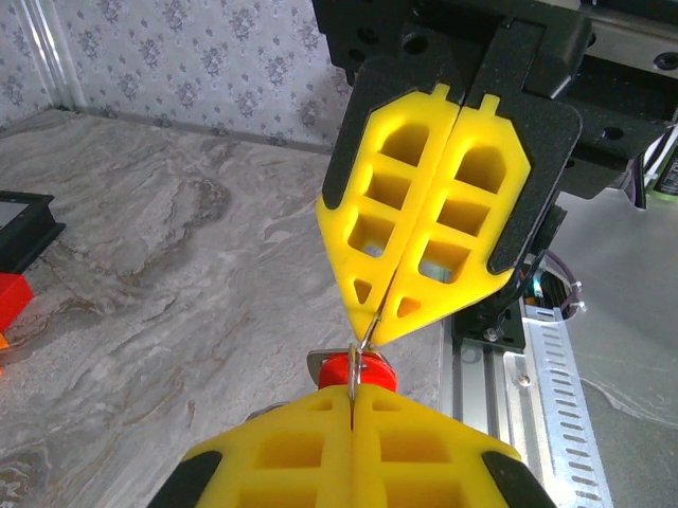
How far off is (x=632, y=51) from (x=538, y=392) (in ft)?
1.115

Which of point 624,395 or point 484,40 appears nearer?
point 484,40

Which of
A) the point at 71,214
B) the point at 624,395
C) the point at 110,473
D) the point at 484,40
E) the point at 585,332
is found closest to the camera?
the point at 484,40

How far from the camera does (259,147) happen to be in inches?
26.96

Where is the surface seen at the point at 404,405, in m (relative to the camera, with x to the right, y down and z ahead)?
(0.011, 0.029, 0.079)

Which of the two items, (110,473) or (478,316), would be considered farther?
(478,316)

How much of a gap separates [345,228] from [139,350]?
0.336 metres

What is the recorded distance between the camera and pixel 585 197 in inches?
5.52

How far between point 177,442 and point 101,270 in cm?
22.5

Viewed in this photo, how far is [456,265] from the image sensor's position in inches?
4.09

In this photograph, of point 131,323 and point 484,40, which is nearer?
point 484,40

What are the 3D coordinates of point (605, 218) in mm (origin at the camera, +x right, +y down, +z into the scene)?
(384, -53, 605)

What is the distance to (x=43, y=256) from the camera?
450 millimetres

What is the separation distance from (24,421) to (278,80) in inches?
23.44

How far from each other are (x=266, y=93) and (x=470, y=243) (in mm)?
708

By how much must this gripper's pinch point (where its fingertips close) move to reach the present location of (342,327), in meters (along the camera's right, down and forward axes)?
(-0.003, 0.037, 0.317)

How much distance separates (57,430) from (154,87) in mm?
647

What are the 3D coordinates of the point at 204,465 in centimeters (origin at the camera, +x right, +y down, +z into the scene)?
(-2.1, 3.1, 6.1)

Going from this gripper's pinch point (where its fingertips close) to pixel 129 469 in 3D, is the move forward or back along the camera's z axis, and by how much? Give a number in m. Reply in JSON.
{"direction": "forward", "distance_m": 0.201}

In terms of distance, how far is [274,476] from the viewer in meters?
0.058

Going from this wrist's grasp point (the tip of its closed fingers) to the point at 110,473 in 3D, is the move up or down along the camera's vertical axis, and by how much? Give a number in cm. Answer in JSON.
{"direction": "down", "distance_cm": 12.0}

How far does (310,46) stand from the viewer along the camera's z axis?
2.175 feet

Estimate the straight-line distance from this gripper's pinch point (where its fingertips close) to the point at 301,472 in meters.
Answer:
0.035

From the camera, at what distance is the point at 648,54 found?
9.8 cm

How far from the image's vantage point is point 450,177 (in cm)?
9.7

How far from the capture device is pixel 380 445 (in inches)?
2.70

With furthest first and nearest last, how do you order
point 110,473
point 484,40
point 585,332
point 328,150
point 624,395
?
1. point 328,150
2. point 585,332
3. point 624,395
4. point 110,473
5. point 484,40
